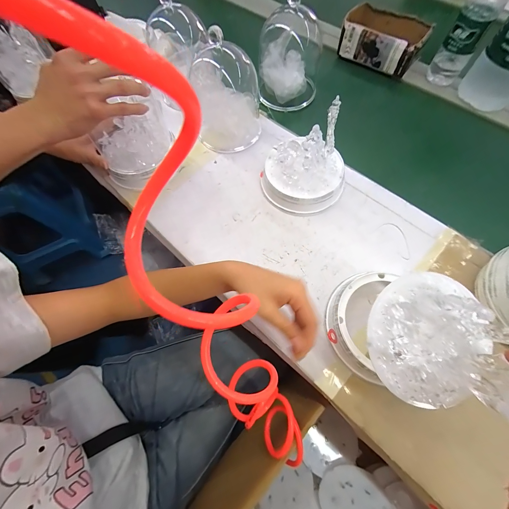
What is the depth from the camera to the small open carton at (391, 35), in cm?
57.7
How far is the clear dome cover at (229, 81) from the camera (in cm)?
45.2
